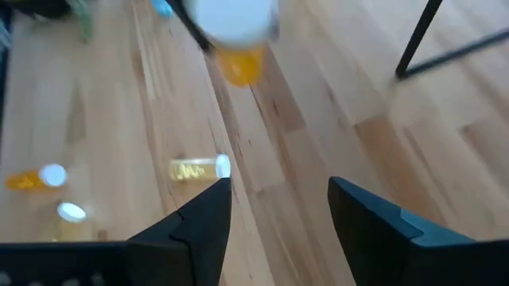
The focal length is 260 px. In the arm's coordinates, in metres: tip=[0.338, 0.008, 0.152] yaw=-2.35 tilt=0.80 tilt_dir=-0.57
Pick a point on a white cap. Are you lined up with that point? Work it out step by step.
White cap: at (52, 173)
Spot straight below the gripper: (305, 226)
Offset right in the picture ≈ -0.294 m
Offset up in the picture ≈ 0.063 m
Picture right, in the arm's axes = (cos(yaw), sin(yaw)) = (cos(-2.35), sin(-2.35)) = (-0.703, -0.711)
Picture up, in the arm's axes = (-sin(yaw), cos(yaw)) = (0.711, -0.703)
Move = offset right × picture right + offset up × picture up = -0.294 × (-0.703, -0.711) + 0.063 × (0.711, -0.703) = (0.251, 0.165) m
New position = tip + move = (0.338, 0.008) + (0.251, 0.165) = (0.589, 0.173) m
Length of the move = √(0.251² + 0.165²) = 0.300 m
Lined up (within 0.02 m)? 0.300 ≥ 0.02, so no
